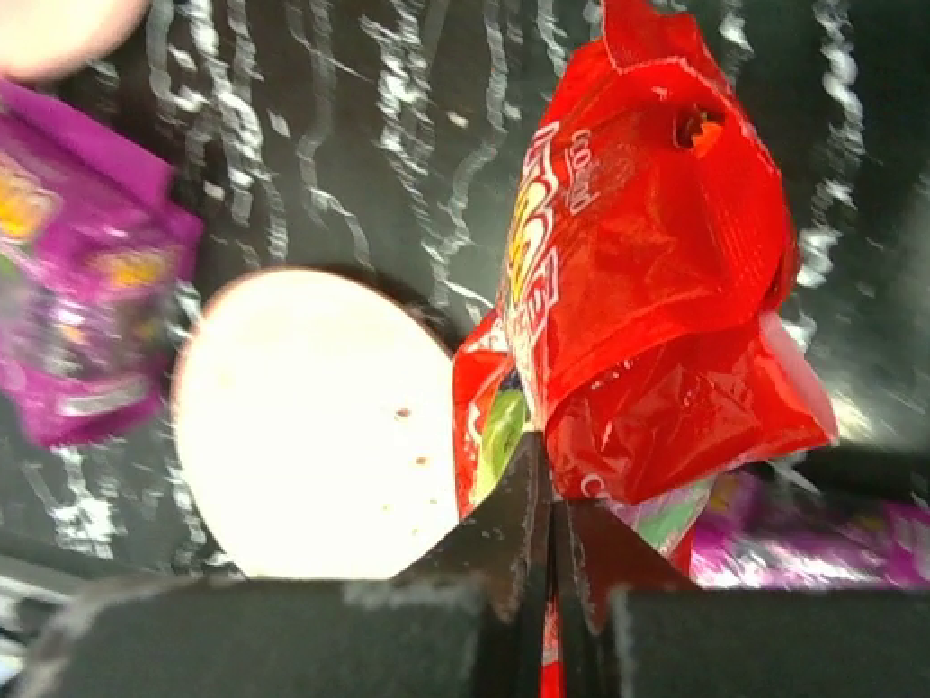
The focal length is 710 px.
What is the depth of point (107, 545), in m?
0.500
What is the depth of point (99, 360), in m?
0.372
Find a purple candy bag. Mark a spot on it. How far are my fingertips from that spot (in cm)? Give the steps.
Where the fingertips would meet: at (550, 459), depth ≈ 14.9 cm
Purple candy bag: at (87, 247), depth ≈ 33.9 cm
Forward = object depth - fingertip depth = 33.9 - 14.9 = 19.0 cm
Right of the fingertips ≈ -22.8 cm
Down from the fingertips ≈ -7.8 cm
Distance = √(forward² + right² + down²) = √(19.0² + (-22.8)² + (-7.8)²) = 30.7 cm
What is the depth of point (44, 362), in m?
0.359
